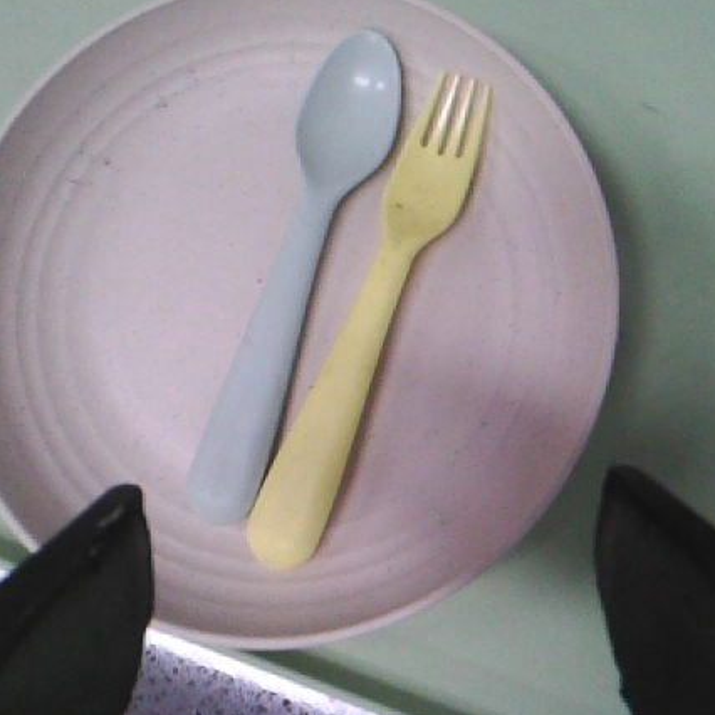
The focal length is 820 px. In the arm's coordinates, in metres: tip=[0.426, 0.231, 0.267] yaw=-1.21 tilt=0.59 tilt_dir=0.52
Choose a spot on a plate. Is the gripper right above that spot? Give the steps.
Plate: pixel (136, 188)
Where the gripper would land: (437, 518)
Gap right in the image ≈ -0.095 m
Gap up in the image ≈ 0.108 m
Image right, in the arm's axes = (cos(yaw), sin(yaw)) = (cos(-1.21), sin(-1.21)) = (0.353, -0.936)
Image up, in the arm's axes = (-sin(yaw), cos(yaw)) = (0.936, 0.353)
Move = gap right × image right + gap up × image up = -0.095 × (0.353, -0.936) + 0.108 × (0.936, 0.353) = (0.068, 0.127) m
New position = tip + move = (0.426, 0.231) + (0.068, 0.127) = (0.494, 0.358) m
Length of the move = √(0.068² + 0.127²) = 0.144 m
Lined up (within 0.02 m)? 0.144 ≥ 0.02, so no
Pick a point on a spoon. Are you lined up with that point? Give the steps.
Spoon: pixel (349, 114)
Where the gripper would land: (437, 518)
Gap right in the image ≈ -0.023 m
Gap up in the image ≈ 0.127 m
Image right, in the arm's axes = (cos(yaw), sin(yaw)) = (cos(-1.21), sin(-1.21)) = (0.353, -0.936)
Image up, in the arm's axes = (-sin(yaw), cos(yaw)) = (0.936, 0.353)
Move = gap right × image right + gap up × image up = -0.023 × (0.353, -0.936) + 0.127 × (0.936, 0.353) = (0.111, 0.066) m
New position = tip + move = (0.426, 0.231) + (0.111, 0.066) = (0.537, 0.297) m
Length of the move = √(0.111² + 0.066²) = 0.129 m
Lined up (within 0.02 m)? 0.129 ≥ 0.02, so no
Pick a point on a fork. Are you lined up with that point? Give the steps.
Fork: pixel (432, 177)
Where the gripper would land: (437, 518)
Gap right in the image ≈ 0.003 m
Gap up in the image ≈ 0.106 m
Image right, in the arm's axes = (cos(yaw), sin(yaw)) = (cos(-1.21), sin(-1.21)) = (0.353, -0.936)
Image up, in the arm's axes = (-sin(yaw), cos(yaw)) = (0.936, 0.353)
Move = gap right × image right + gap up × image up = 0.003 × (0.353, -0.936) + 0.106 × (0.936, 0.353) = (0.100, 0.035) m
New position = tip + move = (0.426, 0.231) + (0.100, 0.035) = (0.526, 0.266) m
Length of the move = √(0.100² + 0.035²) = 0.106 m
Lined up (within 0.02 m)? 0.106 ≥ 0.02, so no
